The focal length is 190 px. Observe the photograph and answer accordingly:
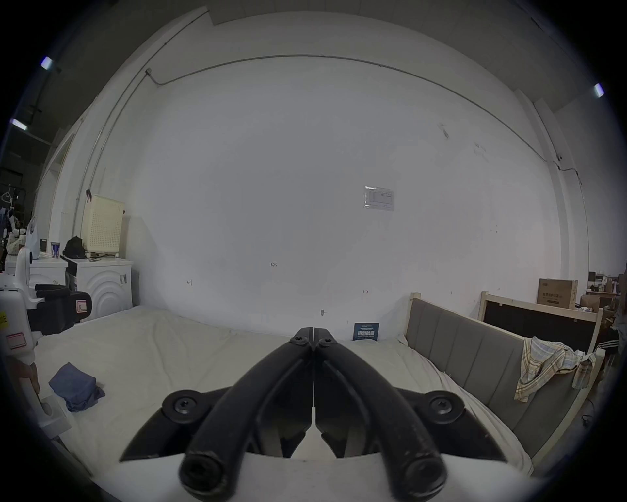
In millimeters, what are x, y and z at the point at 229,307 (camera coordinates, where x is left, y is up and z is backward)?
(580, -387, -1156)

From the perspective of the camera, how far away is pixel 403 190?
3.960ft

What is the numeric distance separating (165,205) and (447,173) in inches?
93.55

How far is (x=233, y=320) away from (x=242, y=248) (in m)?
0.502

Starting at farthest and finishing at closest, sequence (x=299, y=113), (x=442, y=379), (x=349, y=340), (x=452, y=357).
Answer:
(x=299, y=113), (x=349, y=340), (x=452, y=357), (x=442, y=379)

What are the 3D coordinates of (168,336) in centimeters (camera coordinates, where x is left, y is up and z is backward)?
(80.3, -46.9, -75.3)

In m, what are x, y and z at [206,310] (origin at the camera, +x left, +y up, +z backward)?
(0.772, -0.429, -1.152)

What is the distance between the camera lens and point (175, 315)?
1.047 metres

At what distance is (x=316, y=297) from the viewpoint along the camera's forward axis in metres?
1.168

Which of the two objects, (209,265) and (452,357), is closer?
(452,357)

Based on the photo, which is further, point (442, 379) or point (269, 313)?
point (269, 313)

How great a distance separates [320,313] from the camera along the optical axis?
3.817 feet

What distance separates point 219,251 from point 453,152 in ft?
6.994

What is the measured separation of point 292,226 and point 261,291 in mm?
471

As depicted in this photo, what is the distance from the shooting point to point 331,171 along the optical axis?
1203 millimetres

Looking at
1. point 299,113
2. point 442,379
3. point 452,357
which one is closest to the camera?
point 442,379

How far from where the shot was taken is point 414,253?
1189mm

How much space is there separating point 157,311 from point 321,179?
1549 mm

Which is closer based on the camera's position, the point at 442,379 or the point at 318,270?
the point at 442,379

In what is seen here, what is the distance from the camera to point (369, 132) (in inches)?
47.93

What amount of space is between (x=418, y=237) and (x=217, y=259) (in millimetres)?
1423

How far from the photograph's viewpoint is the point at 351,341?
3.622 feet

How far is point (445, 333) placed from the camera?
2.208ft
